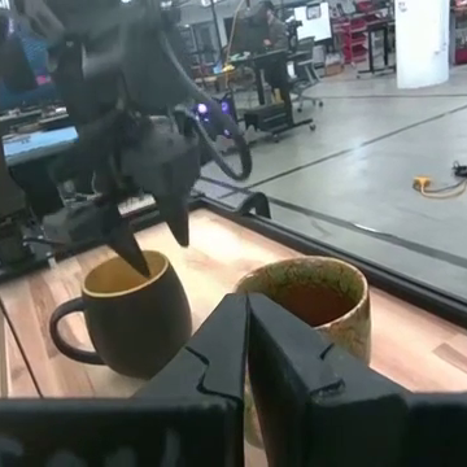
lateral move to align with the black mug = 7.3 cm left
